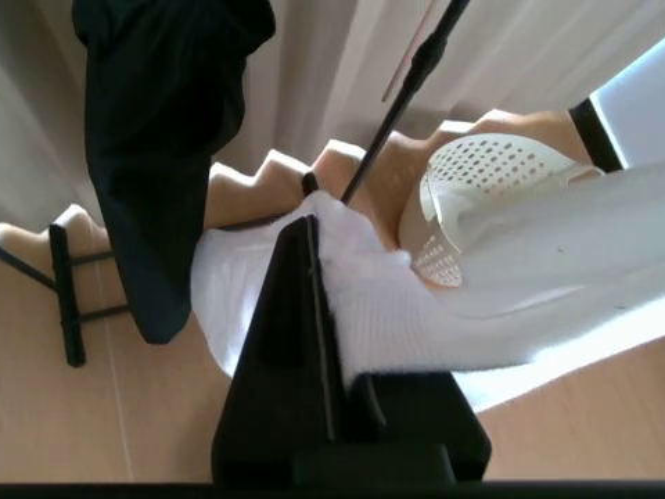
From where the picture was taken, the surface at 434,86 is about 49.6 in away.
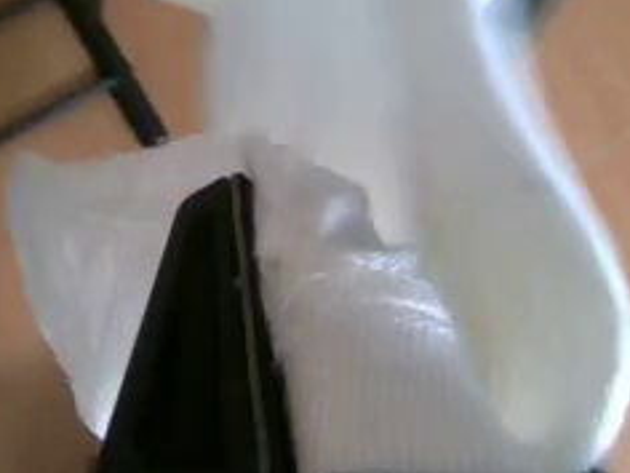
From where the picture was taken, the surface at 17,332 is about 46.7 in away.
